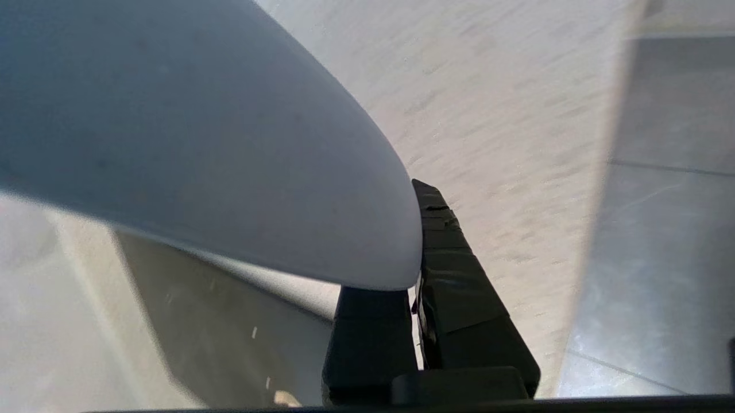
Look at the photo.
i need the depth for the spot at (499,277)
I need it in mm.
177mm

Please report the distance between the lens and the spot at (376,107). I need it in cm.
18.2cm

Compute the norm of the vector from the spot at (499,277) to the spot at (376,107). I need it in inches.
4.0in

